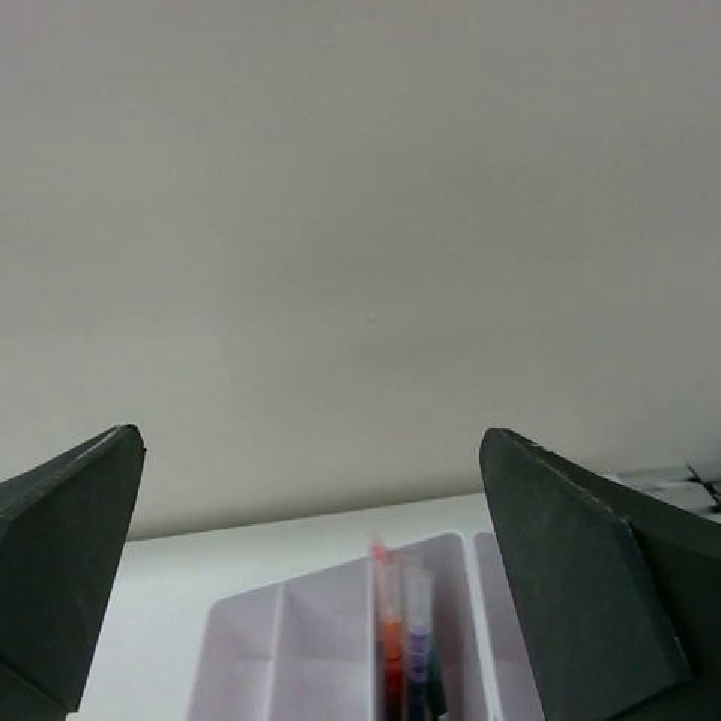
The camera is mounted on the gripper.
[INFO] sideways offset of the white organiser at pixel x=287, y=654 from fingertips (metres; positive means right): -0.011
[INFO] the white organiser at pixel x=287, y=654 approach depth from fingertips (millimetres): 10
